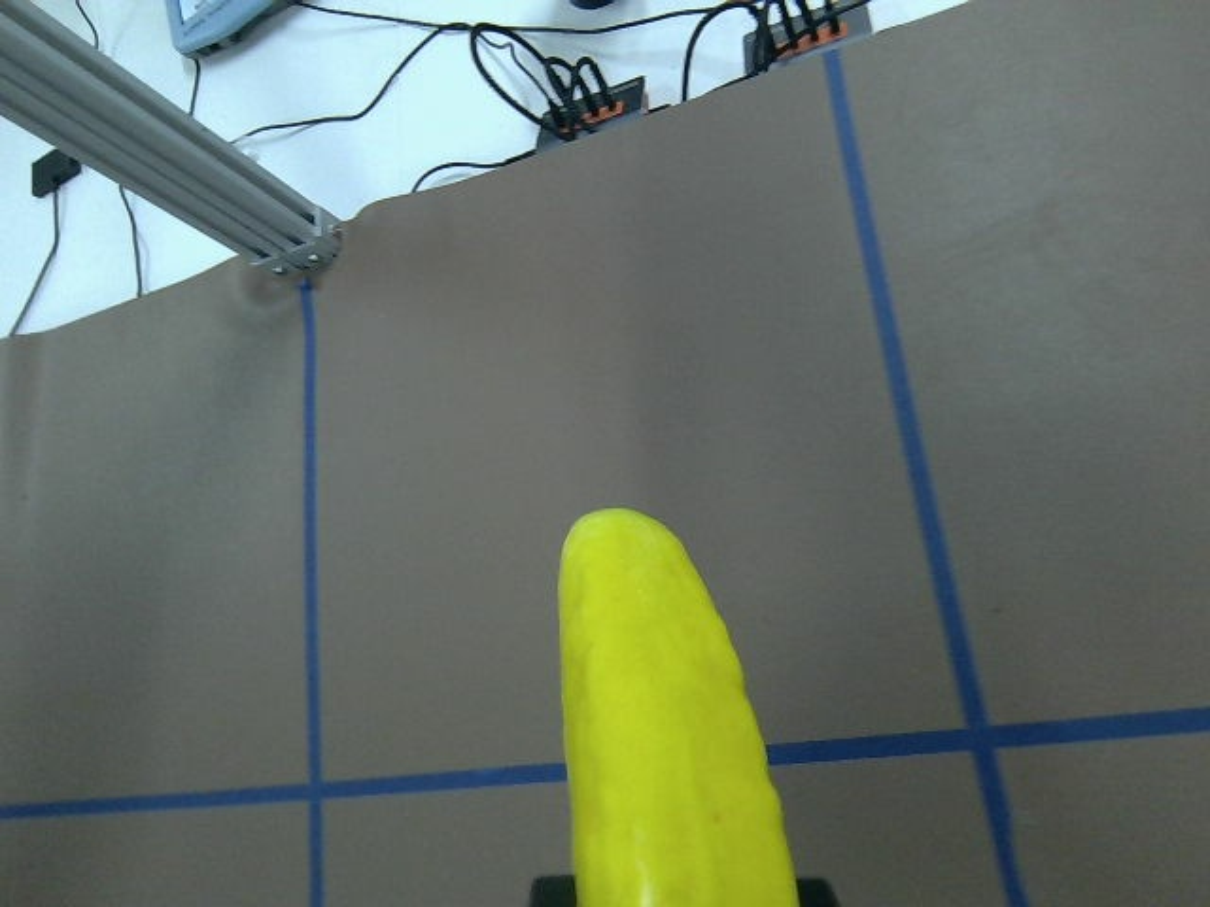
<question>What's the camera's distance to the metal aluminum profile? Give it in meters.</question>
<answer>0.469 m</answer>
